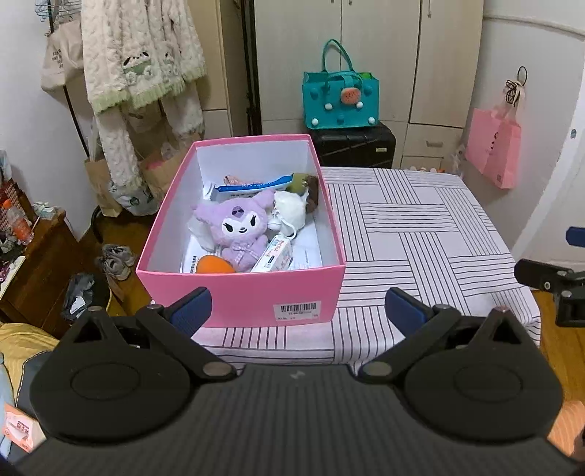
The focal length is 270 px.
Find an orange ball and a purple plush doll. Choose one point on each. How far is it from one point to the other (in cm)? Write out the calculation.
Orange ball: pixel (214, 265), depth ≈ 33.5 cm
Purple plush doll: pixel (240, 228), depth ≈ 33.5 cm
Offset across the image ≈ 5.8 cm
Depth offset = 33.5 - 33.5 = 0.0 cm
Total distance = √(offset across the image² + depth offset²) = √(5.8² + 0.0²) = 5.8 cm
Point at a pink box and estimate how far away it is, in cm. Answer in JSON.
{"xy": [241, 297], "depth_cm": 25.7}
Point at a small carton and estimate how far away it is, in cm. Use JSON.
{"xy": [274, 256], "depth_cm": 33.2}
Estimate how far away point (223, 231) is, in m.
0.332
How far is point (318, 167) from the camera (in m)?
0.374
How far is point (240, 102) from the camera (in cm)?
129.7
